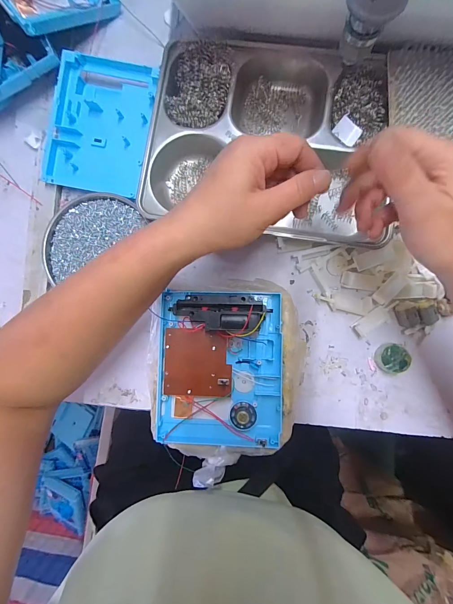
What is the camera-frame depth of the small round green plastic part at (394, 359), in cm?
33.1
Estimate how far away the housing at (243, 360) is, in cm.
30.7
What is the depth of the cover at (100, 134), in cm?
35.8
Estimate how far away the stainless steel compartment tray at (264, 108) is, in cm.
33.8
